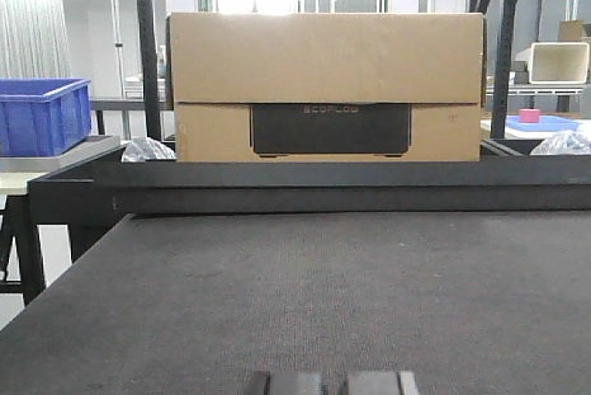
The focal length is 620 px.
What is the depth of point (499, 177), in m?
0.97
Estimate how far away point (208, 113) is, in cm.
96.0
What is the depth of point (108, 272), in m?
0.70
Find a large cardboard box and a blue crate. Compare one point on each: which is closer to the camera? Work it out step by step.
Large cardboard box: at (326, 85), depth ~ 105.0 cm
Blue crate: at (38, 117), depth ~ 121.6 cm
Compare the depths: 105.0 < 121.6
Closer to the camera: large cardboard box
